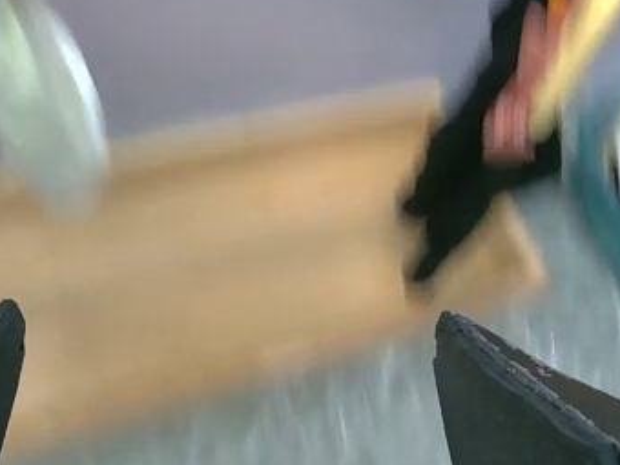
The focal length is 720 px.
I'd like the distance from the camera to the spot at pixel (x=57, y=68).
0.217 metres.

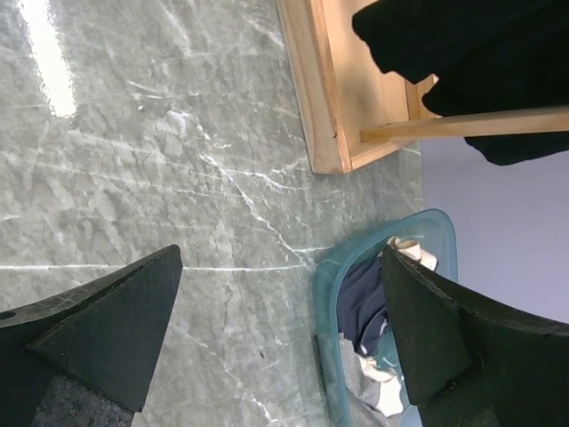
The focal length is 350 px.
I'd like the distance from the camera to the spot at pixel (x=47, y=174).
0.264 metres.

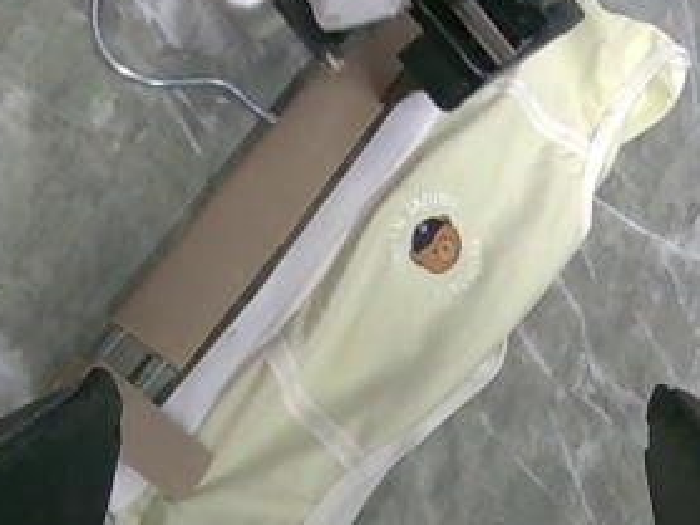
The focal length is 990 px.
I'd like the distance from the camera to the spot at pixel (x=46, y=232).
0.338 metres.

